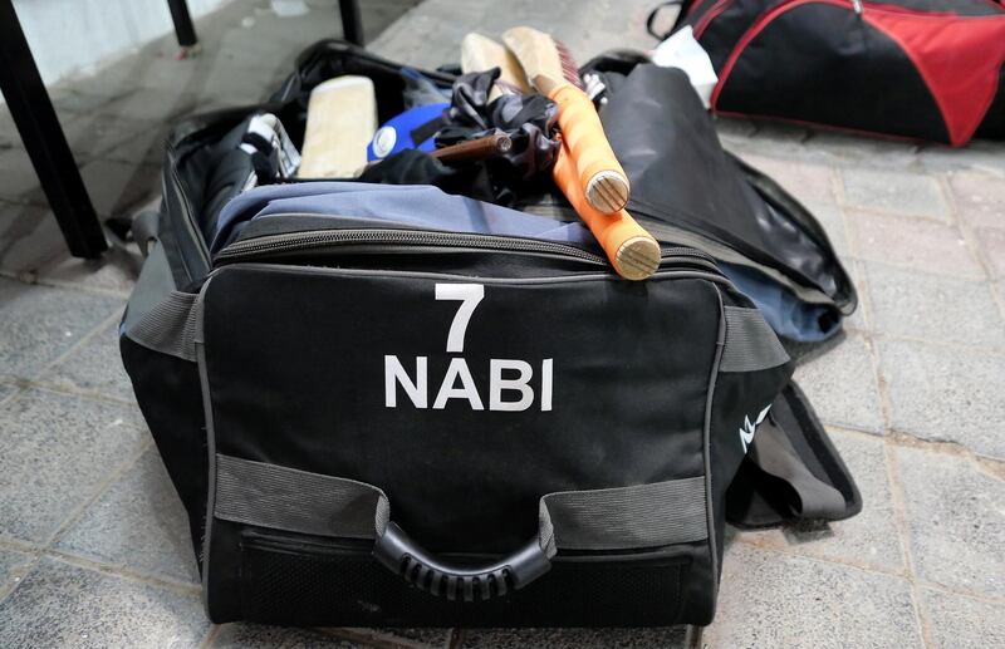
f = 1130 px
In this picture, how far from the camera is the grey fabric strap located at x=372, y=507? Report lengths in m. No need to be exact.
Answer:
0.90 metres.
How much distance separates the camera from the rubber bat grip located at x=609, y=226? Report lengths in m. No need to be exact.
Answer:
0.90 metres.
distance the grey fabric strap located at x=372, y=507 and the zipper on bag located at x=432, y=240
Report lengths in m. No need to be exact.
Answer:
0.22 metres.
